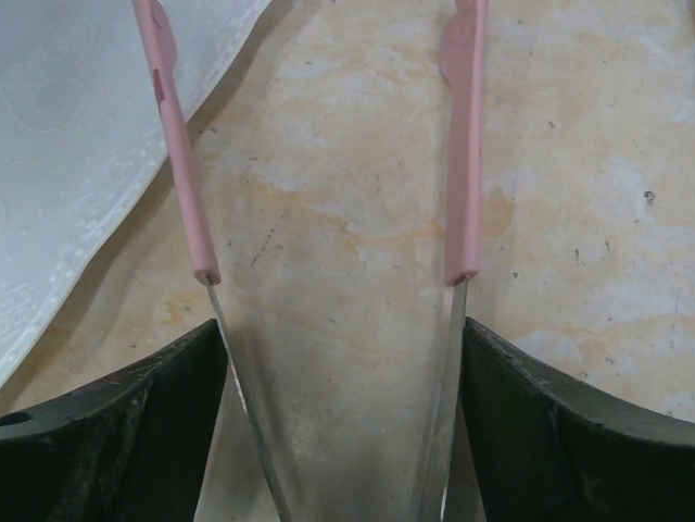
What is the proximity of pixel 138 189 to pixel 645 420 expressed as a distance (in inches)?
5.75

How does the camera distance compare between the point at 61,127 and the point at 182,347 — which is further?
the point at 61,127

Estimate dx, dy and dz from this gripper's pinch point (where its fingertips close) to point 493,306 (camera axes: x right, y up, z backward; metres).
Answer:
(0.050, 0.007, -0.006)

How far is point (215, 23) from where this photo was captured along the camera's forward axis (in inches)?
7.68

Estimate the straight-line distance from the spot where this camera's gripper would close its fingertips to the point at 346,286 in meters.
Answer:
0.017

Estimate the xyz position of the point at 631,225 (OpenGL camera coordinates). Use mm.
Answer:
(100, 12, -163)

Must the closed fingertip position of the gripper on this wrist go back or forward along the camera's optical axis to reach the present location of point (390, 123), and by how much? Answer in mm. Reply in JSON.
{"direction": "forward", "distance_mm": 36}

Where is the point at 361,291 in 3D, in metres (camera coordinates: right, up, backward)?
(0.005, -0.010, -0.159)

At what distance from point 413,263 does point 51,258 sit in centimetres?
12.4

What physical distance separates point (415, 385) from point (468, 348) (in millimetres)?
25

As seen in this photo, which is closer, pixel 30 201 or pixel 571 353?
pixel 571 353

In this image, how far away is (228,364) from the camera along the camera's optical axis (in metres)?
0.149

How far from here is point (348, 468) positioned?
139mm

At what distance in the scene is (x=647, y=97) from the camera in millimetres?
184

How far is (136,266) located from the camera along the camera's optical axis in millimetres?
167

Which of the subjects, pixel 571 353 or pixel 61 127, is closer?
pixel 571 353

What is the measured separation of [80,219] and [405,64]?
0.139 metres

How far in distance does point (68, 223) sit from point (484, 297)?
0.485 ft

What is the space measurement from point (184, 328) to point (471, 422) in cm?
9.6

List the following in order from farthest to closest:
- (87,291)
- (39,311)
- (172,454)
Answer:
1. (87,291)
2. (39,311)
3. (172,454)

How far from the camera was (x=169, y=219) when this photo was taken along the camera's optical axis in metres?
0.173

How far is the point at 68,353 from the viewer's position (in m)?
0.156

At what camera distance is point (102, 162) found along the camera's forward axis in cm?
17.8

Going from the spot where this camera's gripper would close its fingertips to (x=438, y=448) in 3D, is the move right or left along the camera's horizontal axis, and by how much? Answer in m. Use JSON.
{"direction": "right", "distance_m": 0.029}

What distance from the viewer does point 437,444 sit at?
5.51 inches

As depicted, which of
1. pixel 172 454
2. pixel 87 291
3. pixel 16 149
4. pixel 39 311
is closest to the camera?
pixel 172 454

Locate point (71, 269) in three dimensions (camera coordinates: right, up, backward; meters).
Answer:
(-0.087, -0.003, -0.147)
